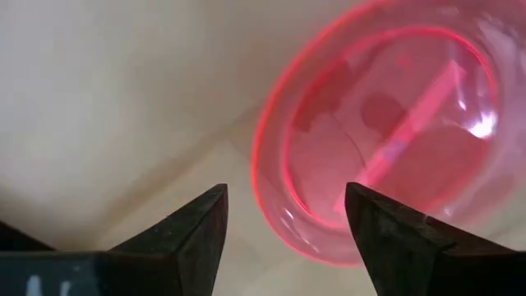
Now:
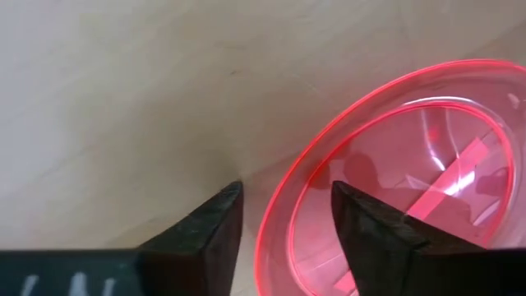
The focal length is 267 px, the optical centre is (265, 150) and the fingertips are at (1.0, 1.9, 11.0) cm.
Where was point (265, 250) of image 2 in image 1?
[262, 175]
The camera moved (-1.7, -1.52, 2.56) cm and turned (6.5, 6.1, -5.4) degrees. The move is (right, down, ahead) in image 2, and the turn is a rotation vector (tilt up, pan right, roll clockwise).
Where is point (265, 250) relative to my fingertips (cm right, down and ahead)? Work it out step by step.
In image 1: (262, 175)
Lens distortion: small
With the camera's turn undone = (262, 175) rotated by (-6.5, -6.1, 5.4) degrees = (229, 205)
Parallax in y = 205 - 250 = -45 px
Pixels from centre = 205 - 150 = 55 px
Depth = (focal length * move down - pixels from centre * move ahead) / parallax = (267 * (-1.52) - 55 * 2.56) / (-45) = (-405.84 - 140.8) / (-45) = -546.64 / (-45) = 12.1 cm
Right of the camera = (x - centre x) * depth / focal length = (265 - 265) * 12.1 / 267 = 0.0 cm
Down from the camera = (y - centre y) * depth / focal length = (250 - 150) * 12.1 / 267 = 4.5 cm
From the fingertips = (right, down, depth) - fingertips = (0.0, 4.5, 12.1) - (1.0, 1.9, 11.0) = (-1.0, 2.6, 1.1) cm
Would closing now pinch that exact spot? no
